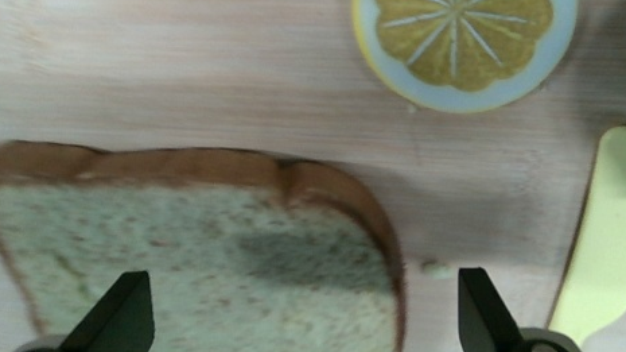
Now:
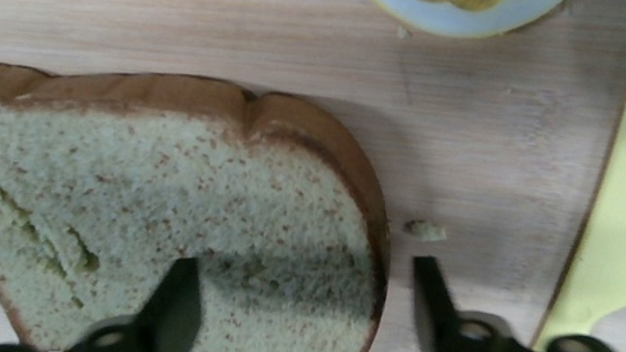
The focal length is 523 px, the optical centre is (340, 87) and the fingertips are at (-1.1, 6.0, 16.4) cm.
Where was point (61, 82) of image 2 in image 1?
[115, 160]
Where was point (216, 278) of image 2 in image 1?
[256, 324]
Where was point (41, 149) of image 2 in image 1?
[100, 220]
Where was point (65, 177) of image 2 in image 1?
[120, 243]
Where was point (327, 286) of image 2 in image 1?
[355, 324]
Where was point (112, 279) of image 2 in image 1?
[159, 331]
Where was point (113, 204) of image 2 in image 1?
[164, 264]
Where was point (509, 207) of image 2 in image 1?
[506, 246]
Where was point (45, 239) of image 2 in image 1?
[97, 298]
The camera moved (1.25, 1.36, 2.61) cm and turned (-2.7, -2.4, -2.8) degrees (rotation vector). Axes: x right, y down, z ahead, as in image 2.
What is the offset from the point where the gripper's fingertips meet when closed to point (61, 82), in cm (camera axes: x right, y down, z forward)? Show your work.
In image 1: (115, 160)
Lens distortion: small
Corrected for the turn = (115, 160) rotated by (2.7, 2.4, 2.8) degrees = (139, 124)
Parallax in x = 139 - 61 = 78 px
Pixels from centre = 139 - 340 = -201 px
Depth = (focal length · move right - pixels from centre · move ahead) / parallax = (523 · 1.25 - (-201) · 2.61) / 78 = (653.75 - (-524.61)) / 78 = 1178.36 / 78 = 15.1 cm
Right of the camera ≈ -8.2 cm
Down from the camera ≈ -0.1 cm
From the fingertips = (right, down, depth) - fingertips = (-8.2, -0.1, 15.1) - (-1.1, 6.0, 16.4) = (-7.1, -6.1, -1.3) cm
Between the fingers? no
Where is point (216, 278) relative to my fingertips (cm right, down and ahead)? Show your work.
In image 1: (256, 324)
Lens distortion: small
Corrected for the turn = (256, 324) rotated by (2.7, 2.4, 2.8) degrees = (269, 290)
Parallax in x = 269 - 216 = 53 px
Pixels from centre = 269 - 340 = -71 px
Depth = (focal length · move right - pixels from centre · move ahead) / parallax = (523 · 1.25 - (-71) · 2.61) / 53 = (653.75 - (-185.31)) / 53 = 839.06 / 53 = 15.8 cm
Right of the camera = (x - centre x) · depth / focal length = (216 - 340) · 15.8 / 523 = -3.7 cm
Down from the camera = (y - centre y) · depth / focal length = (278 - 87) · 15.8 / 523 = 5.8 cm
From the fingertips = (right, down, depth) - fingertips = (-3.7, 5.8, 15.8) - (-1.1, 6.0, 16.4) = (-2.6, -0.2, -0.6) cm
Between the fingers? maybe
